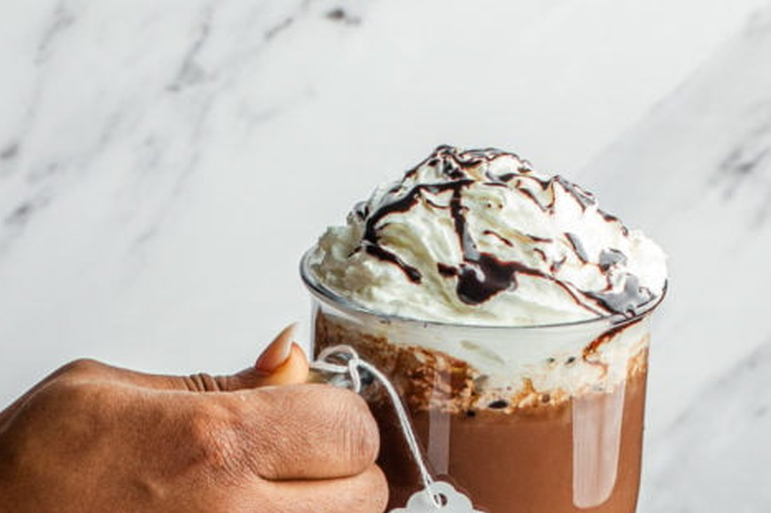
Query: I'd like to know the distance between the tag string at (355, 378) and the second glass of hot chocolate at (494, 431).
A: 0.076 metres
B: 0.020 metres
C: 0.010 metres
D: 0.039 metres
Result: D: 0.039 metres
